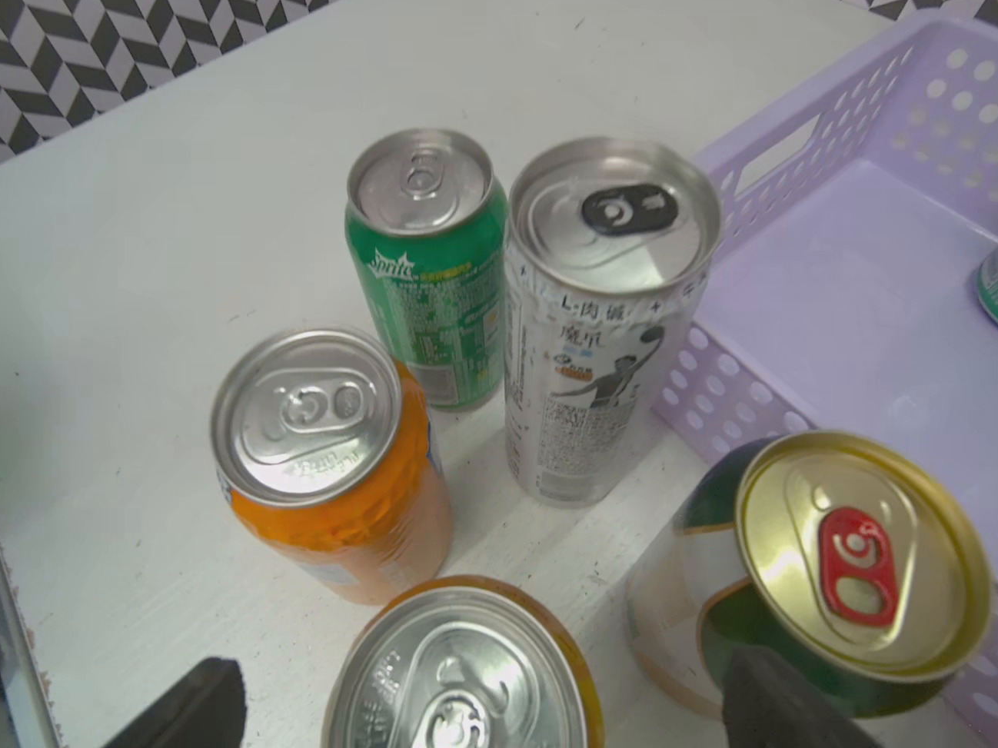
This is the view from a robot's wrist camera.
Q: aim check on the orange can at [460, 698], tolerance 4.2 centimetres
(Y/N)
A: Y
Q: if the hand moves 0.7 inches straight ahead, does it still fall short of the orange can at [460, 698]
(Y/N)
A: N
